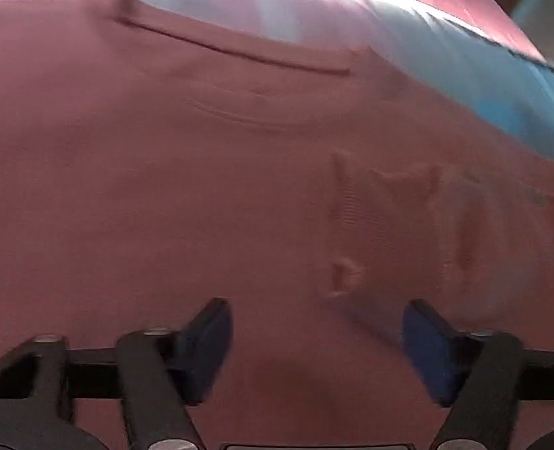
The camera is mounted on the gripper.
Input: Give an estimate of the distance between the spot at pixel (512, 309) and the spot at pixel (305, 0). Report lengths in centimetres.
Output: Roughly 26.9 centimetres.
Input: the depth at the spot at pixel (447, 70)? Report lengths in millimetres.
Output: Roughly 373 millimetres.
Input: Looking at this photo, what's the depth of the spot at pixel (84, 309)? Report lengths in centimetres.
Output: Roughly 15.8 centimetres.
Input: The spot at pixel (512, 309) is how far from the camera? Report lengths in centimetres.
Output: Roughly 22.7 centimetres.
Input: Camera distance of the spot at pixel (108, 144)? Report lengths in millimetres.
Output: Roughly 202 millimetres.
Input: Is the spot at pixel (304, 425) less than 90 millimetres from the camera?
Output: No.
